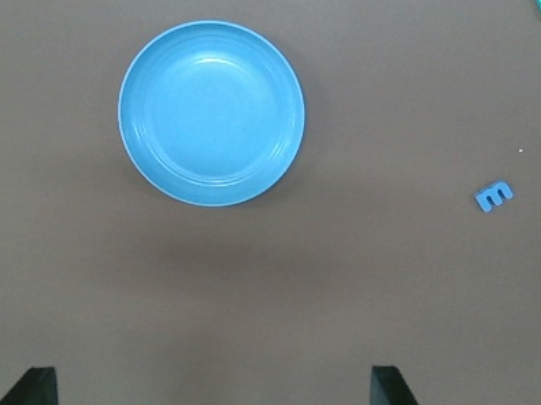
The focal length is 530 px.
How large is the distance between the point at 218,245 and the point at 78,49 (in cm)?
26.8

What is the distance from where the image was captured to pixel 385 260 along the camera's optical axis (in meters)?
0.631

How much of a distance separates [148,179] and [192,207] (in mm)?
64

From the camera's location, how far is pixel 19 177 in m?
0.595

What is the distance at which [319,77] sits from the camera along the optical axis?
0.570m

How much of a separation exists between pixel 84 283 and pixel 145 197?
0.134m

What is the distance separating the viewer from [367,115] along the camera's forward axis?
0.583 metres

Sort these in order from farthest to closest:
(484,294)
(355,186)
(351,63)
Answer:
1. (484,294)
2. (355,186)
3. (351,63)

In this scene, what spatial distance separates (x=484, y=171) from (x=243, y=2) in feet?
1.068

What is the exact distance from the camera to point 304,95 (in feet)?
1.885

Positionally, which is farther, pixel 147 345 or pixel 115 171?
pixel 147 345

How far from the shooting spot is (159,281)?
0.634m

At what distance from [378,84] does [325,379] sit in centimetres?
36.7

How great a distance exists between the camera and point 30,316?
64.5 cm

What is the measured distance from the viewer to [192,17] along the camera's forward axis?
549 mm

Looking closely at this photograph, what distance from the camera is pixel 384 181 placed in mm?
604

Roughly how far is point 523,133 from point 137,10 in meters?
0.441

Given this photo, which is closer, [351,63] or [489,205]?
[351,63]

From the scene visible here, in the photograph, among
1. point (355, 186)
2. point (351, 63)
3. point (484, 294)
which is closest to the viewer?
point (351, 63)

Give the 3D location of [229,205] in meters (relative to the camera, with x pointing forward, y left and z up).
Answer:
(0.609, 0.048, -0.003)

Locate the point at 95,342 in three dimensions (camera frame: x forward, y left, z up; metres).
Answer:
(0.656, 0.217, -0.173)

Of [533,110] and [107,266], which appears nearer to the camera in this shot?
[533,110]

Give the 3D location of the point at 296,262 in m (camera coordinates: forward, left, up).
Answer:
(0.630, -0.030, -0.069)
